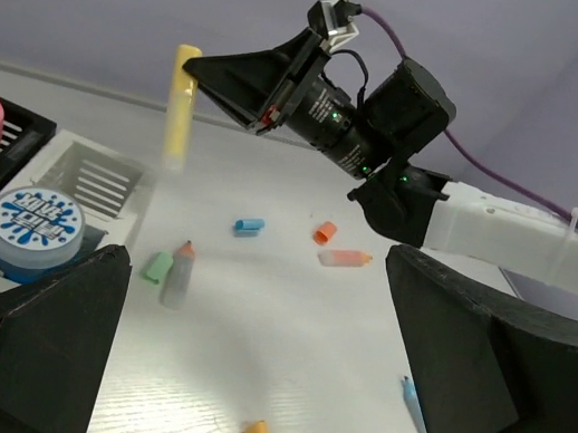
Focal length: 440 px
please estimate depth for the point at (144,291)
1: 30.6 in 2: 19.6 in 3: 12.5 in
2
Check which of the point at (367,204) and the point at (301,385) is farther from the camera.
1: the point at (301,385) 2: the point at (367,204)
1
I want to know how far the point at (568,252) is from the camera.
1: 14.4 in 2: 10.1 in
1
